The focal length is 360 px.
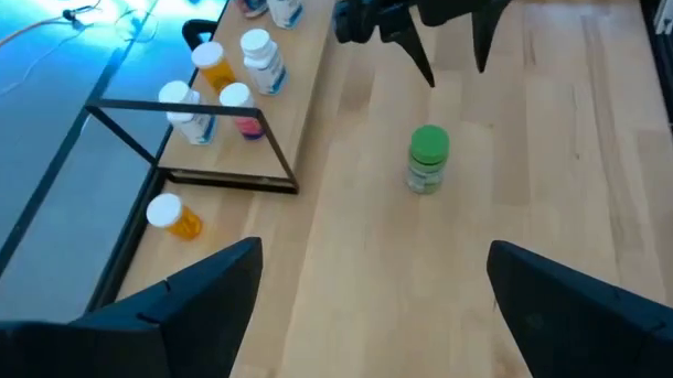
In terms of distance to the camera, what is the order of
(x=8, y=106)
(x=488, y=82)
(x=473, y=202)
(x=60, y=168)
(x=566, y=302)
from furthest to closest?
(x=8, y=106) > (x=60, y=168) > (x=488, y=82) > (x=473, y=202) > (x=566, y=302)

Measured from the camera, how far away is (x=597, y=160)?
475 mm

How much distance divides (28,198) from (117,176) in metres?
0.44

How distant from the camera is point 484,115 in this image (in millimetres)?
531

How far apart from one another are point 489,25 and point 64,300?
170.0cm

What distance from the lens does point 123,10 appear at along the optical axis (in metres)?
2.16

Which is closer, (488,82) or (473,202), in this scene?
(473,202)

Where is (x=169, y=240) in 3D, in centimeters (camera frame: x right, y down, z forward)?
(-23.4, 7.3, 50.3)

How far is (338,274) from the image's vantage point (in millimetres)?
450

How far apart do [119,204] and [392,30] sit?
62.77 inches

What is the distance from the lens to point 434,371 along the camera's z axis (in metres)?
0.39

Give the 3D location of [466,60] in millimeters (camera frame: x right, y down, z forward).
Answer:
(213, -212, 584)

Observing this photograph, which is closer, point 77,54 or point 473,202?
point 473,202

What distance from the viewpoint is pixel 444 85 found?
1.857 ft

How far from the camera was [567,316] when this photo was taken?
0.07 metres

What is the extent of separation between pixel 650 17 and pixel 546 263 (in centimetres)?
73.7

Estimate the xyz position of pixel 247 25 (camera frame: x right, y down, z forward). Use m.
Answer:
(-0.152, -0.280, 0.619)

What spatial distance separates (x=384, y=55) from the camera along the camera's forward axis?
612mm

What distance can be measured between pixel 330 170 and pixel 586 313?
46.1cm

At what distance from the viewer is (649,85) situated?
0.52 metres

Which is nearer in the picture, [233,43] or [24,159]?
[233,43]

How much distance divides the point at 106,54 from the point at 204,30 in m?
1.80

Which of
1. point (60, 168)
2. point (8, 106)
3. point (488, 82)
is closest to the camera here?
point (488, 82)
